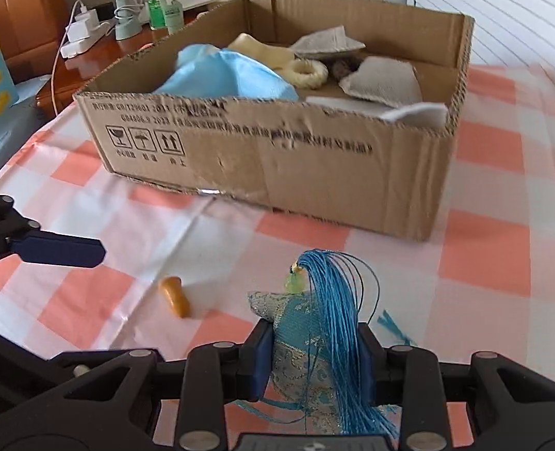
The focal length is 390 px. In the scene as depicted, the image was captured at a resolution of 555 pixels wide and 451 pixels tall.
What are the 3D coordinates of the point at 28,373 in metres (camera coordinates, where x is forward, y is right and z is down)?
(0.108, -0.089, 0.050)

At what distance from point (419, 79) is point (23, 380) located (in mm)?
364

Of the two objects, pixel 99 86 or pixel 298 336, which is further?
pixel 99 86

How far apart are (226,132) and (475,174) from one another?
17.2cm

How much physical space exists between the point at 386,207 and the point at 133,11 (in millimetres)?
793

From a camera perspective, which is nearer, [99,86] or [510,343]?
[510,343]

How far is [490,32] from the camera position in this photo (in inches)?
18.99

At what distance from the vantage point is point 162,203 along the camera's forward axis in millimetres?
264

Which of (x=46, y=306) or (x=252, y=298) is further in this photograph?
(x=46, y=306)

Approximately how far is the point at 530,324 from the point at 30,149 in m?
0.46

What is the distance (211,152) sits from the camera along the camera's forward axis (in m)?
0.22

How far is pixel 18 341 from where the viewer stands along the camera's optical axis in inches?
7.85

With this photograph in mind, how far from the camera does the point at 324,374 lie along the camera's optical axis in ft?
0.42

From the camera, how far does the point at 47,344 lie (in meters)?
0.20

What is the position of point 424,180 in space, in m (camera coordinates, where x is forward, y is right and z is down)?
(0.172, 0.069, -0.022)

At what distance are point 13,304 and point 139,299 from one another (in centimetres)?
10.8

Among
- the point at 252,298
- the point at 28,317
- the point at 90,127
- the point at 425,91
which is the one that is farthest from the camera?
the point at 425,91

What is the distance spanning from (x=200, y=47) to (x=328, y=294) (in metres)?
0.24

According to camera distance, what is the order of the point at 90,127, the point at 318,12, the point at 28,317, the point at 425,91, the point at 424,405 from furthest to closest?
the point at 318,12 > the point at 425,91 > the point at 90,127 > the point at 28,317 > the point at 424,405

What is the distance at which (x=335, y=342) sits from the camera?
0.13 m

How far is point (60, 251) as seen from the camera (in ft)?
0.63

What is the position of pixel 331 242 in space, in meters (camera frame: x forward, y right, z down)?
(0.223, 0.031, 0.010)

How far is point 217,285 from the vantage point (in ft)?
0.69
